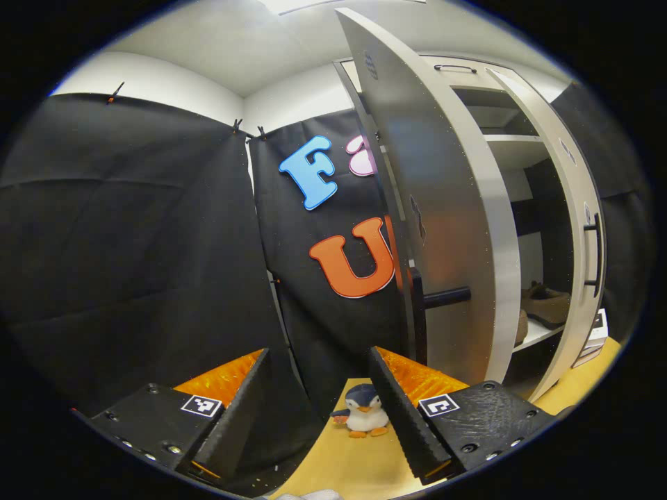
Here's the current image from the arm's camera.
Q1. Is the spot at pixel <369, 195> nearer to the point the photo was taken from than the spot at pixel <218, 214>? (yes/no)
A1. no

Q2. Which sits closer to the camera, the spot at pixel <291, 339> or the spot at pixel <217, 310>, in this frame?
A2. the spot at pixel <217, 310>

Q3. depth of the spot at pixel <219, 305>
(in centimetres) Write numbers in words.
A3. sixty-five centimetres

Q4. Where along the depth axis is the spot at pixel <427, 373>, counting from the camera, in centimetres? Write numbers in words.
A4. ten centimetres

